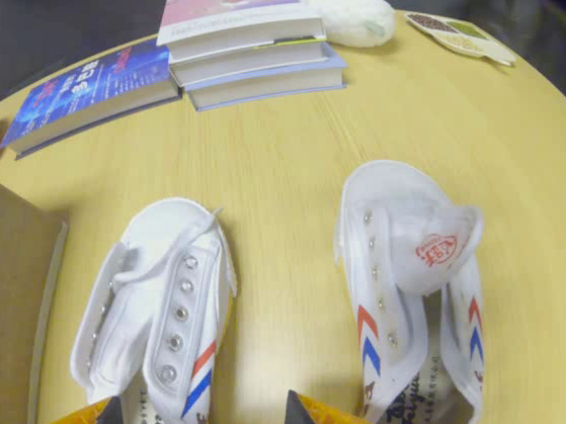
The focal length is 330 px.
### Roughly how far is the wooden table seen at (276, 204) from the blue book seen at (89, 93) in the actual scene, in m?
0.303

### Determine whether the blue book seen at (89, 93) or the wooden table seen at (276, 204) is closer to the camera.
wooden table

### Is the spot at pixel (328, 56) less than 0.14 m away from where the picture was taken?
nope

